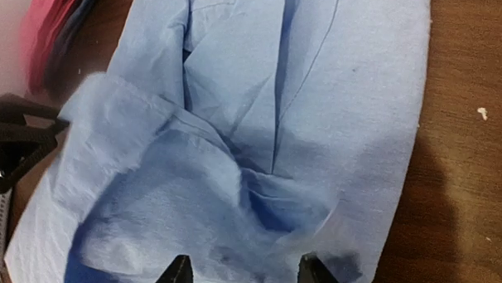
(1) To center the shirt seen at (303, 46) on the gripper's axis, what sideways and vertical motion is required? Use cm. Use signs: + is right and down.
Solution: [+3.2, -6.4]
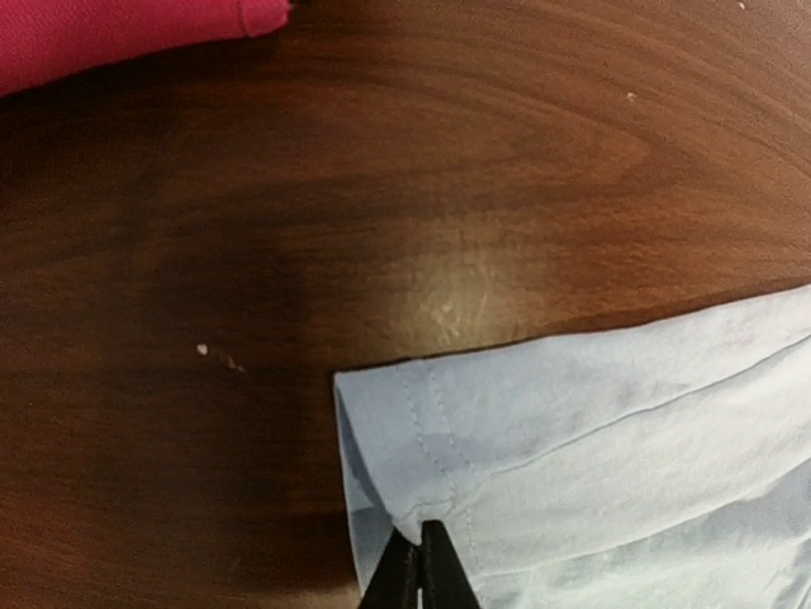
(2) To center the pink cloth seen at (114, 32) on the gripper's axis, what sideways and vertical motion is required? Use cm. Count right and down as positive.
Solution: [-6.8, -11.8]
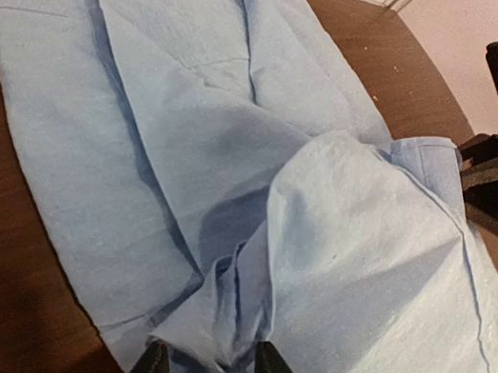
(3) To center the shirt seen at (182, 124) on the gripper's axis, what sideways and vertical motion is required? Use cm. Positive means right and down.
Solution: [-1.5, -5.2]
